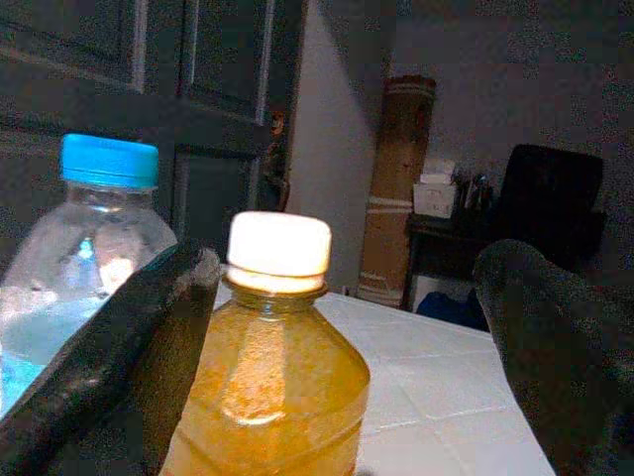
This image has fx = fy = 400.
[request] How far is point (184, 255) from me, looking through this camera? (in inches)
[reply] 3.4
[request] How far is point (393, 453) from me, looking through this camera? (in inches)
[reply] 12.0
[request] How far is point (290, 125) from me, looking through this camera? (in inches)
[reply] 41.6
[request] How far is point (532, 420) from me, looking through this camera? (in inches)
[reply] 3.1
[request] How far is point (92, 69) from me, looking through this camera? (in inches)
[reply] 22.8
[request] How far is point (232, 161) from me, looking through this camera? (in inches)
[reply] 34.7
